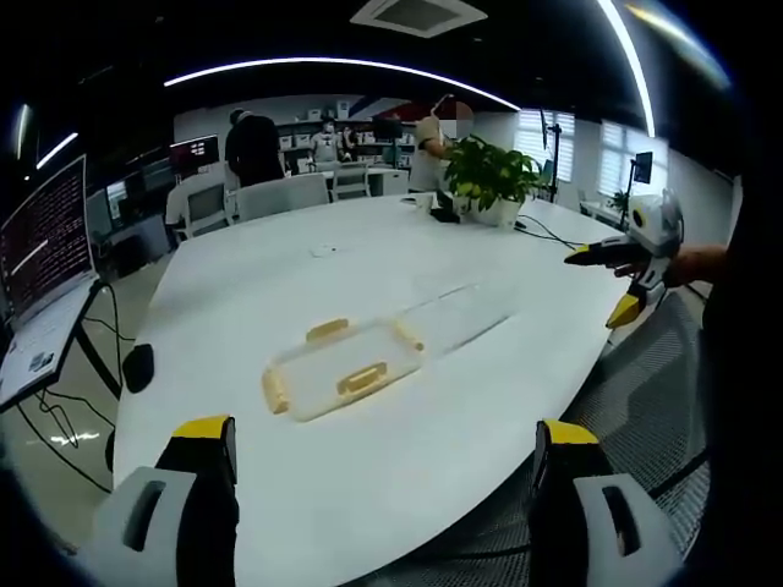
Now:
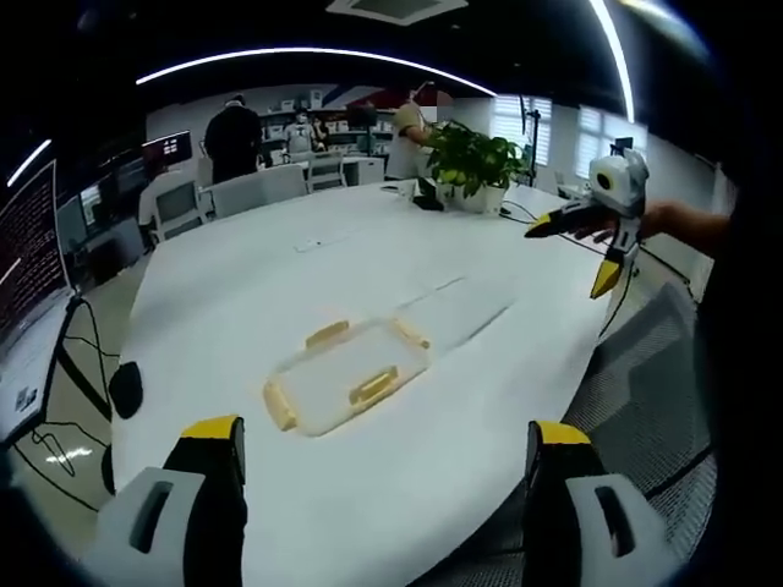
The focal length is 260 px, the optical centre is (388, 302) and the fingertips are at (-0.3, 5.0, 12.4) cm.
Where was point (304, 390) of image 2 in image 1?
[299, 379]
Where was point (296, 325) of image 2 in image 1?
[300, 322]
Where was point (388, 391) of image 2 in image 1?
[378, 386]
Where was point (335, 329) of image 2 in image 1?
[335, 326]
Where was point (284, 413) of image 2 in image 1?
[277, 398]
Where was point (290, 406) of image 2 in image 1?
[283, 391]
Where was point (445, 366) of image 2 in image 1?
[441, 367]
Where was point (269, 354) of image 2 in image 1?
[271, 345]
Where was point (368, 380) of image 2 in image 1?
[356, 373]
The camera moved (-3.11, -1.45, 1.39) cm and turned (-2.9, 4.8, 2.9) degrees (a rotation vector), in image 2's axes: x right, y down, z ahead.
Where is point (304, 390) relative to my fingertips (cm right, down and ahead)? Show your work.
Match in image 1: (299, 379)
Lens distortion: small
Corrected for the turn = (299, 379) rotated by (2.9, -4.8, -2.9) degrees = (279, 372)
Parallax in x = 279 - 304 = -25 px
Pixels from centre = 279 - 388 = -109 px
Depth = (focal length × move right - pixels from centre × move ahead) / parallax = (260 × (-3.11) - (-109) × 1.39) / (-25) = (-808.6 - (-151.51)) / (-25) = -657.09 / (-25) = 26.3 cm
Right of the camera ≈ -9.2 cm
Down from the camera ≈ 9.6 cm
Offset = (right, down, depth) - fingertips = (-9.2, 9.6, 26.3) - (-0.3, 5.0, 12.4) = (-8.9, 4.6, 13.9) cm
Between the fingers? no
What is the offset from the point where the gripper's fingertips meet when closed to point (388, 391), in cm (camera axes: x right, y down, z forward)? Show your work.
Match in image 1: (378, 386)
Lens distortion: small
Corrected for the turn = (378, 386) rotated by (2.9, -4.8, -2.9) degrees = (360, 373)
Parallax in x = 360 - 388 = -28 px
Pixels from centre = 360 - 388 = -28 px
Depth = (focal length × move right - pixels from centre × move ahead) / parallax = (260 × (-3.11) - (-28) × 1.39) / (-28) = (-808.6 - (-38.92)) / (-28) = -769.68 / (-28) = 27.5 cm
Right of the camera ≈ 0.0 cm
Down from the camera ≈ 9.9 cm
Offset = (right, down, depth) - fingertips = (0.0, 9.9, 27.5) - (-0.3, 5.0, 12.4) = (0.3, 4.9, 15.1) cm
Between the fingers? no
